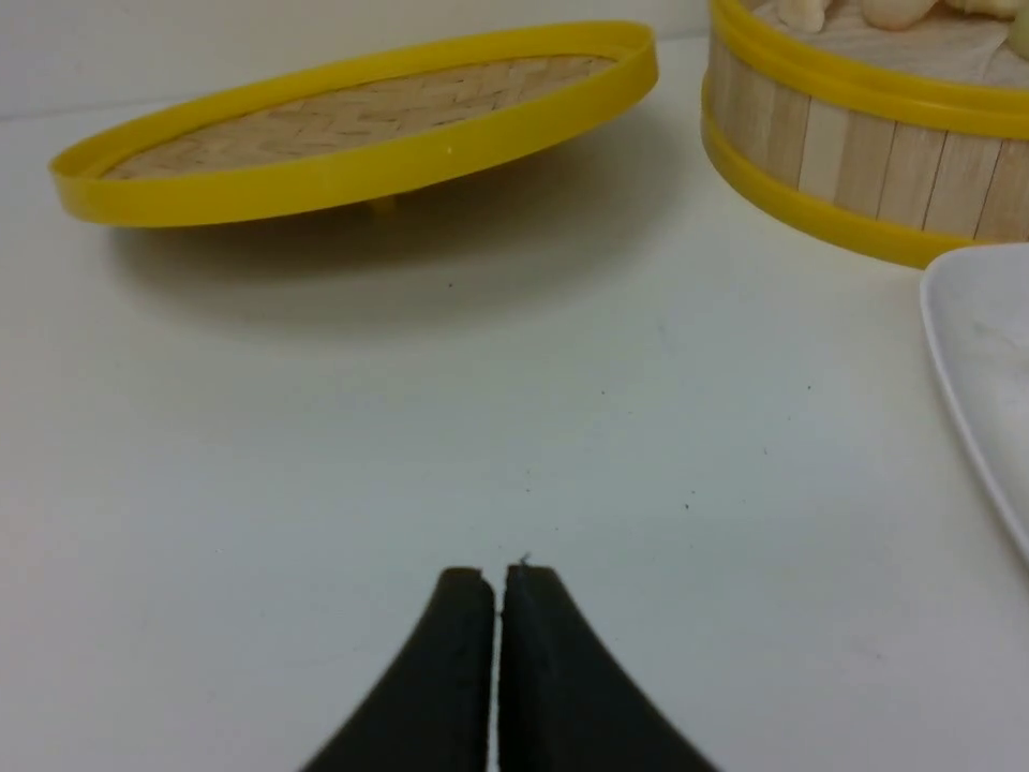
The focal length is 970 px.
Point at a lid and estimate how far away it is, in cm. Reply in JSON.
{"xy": [356, 119], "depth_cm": 47.7}
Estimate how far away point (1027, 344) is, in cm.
32.3
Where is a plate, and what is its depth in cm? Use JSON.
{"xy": [1019, 461], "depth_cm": 28.8}
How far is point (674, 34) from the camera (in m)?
0.553
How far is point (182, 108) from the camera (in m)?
0.474
